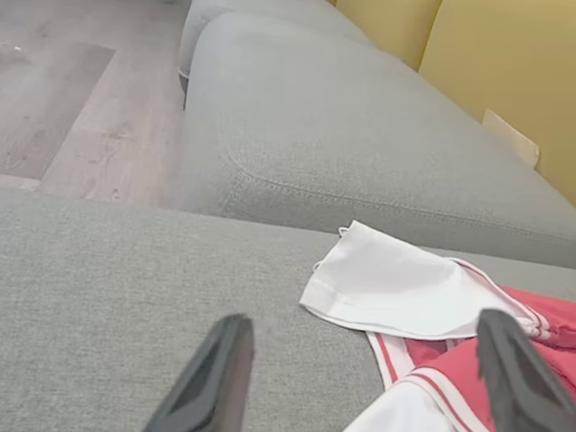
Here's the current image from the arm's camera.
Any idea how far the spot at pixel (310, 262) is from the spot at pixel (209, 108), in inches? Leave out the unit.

20.9

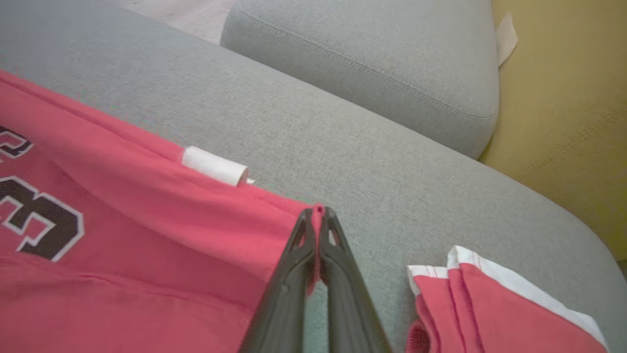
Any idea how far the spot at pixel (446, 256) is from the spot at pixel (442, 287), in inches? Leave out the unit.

2.2

